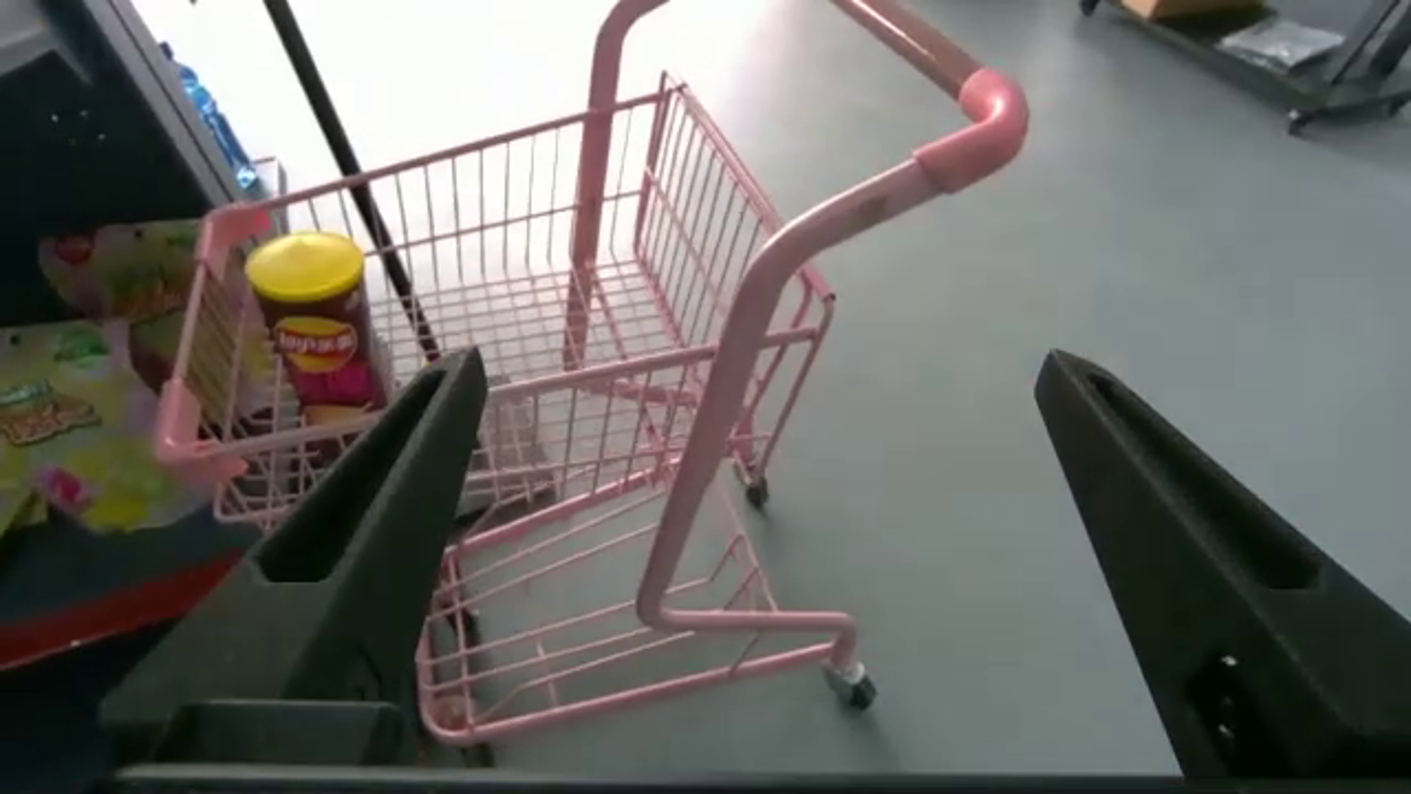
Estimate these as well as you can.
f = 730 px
The yellow lid is approximately 0.071 m in width.
The camera is separated from the yellow lid by 0.468 m.
